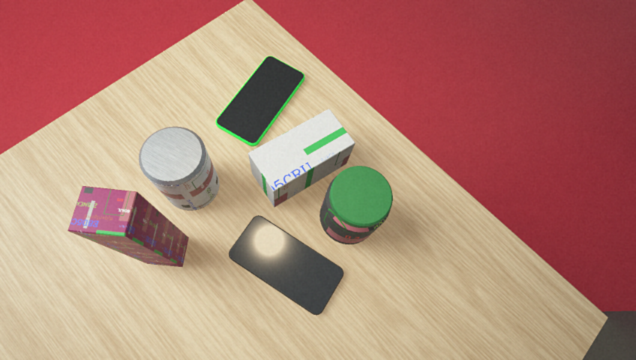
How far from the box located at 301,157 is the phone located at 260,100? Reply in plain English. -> Estimated: 15.0 centimetres.
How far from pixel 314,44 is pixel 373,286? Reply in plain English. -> Estimated: 126.5 centimetres.
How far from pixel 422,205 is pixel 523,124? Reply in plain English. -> Estimated: 120.2 centimetres.
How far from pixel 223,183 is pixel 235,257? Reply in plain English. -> Estimated: 10.9 centimetres.
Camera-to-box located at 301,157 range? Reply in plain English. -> 47.3 centimetres.
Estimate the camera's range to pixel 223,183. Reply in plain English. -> 52.7 centimetres.
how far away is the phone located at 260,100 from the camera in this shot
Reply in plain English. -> Estimated at 57.0 centimetres.
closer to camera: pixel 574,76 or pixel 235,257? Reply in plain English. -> Pixel 235,257, it seems.
